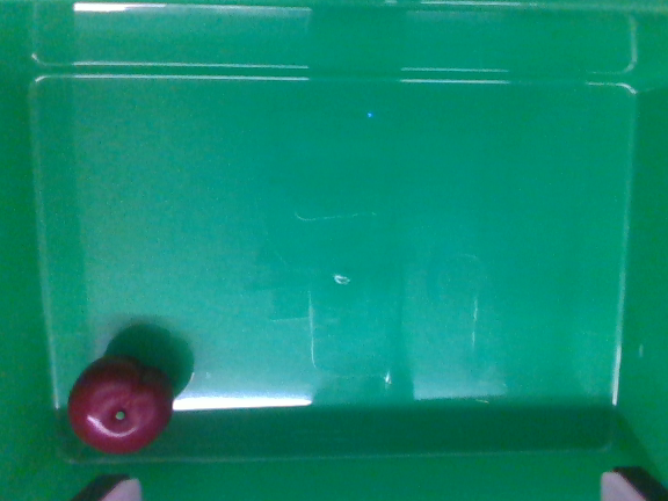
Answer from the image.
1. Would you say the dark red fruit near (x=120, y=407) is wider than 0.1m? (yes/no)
No
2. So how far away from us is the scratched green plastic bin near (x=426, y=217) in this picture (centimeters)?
41.7cm or so.
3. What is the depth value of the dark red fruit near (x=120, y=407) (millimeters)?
Maybe 374mm.
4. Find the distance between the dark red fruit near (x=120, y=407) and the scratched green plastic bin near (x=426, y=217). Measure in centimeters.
Straight line: 19.7cm.
